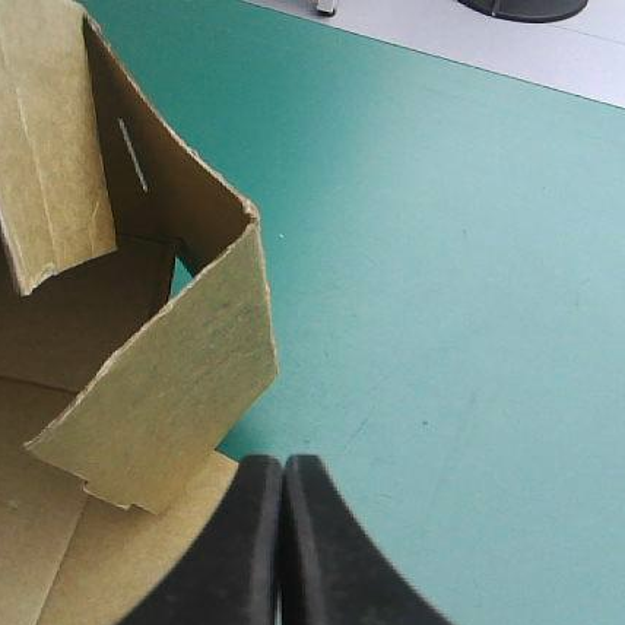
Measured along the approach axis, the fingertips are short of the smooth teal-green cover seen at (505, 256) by 403 mm.
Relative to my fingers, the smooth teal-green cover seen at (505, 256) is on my right.
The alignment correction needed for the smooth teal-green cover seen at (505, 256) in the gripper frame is 166 mm to the right and 71 mm down.
